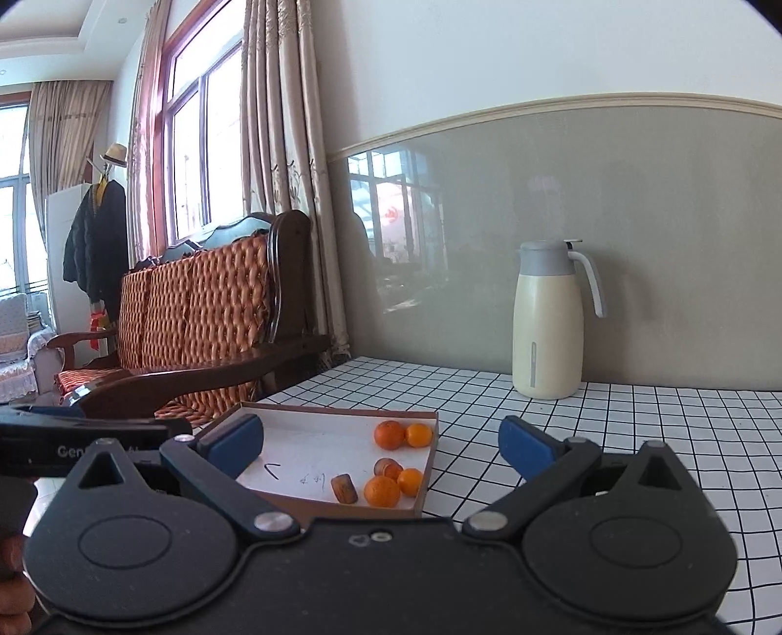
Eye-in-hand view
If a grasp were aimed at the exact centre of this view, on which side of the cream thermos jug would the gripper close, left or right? Left.
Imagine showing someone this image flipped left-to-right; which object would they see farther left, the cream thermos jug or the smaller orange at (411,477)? The cream thermos jug.
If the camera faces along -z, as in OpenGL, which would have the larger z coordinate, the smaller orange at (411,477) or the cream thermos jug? The smaller orange.
